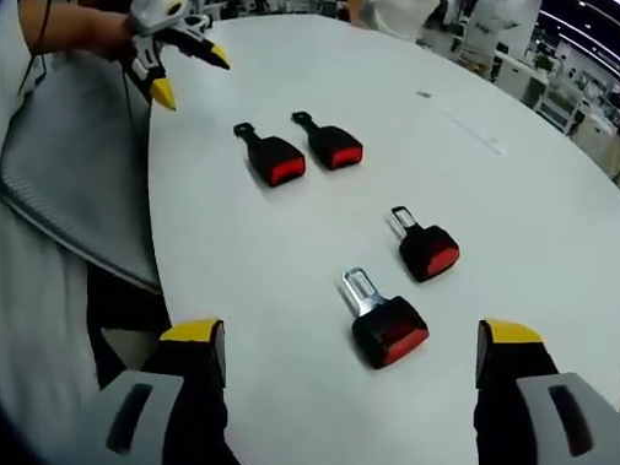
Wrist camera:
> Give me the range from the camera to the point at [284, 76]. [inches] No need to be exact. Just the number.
23
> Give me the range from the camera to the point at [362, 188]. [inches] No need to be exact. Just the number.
13
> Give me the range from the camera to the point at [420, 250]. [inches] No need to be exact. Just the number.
10
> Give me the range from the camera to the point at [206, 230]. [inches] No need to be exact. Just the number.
11
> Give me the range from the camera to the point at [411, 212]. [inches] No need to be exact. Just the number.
12
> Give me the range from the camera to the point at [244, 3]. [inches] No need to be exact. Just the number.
128
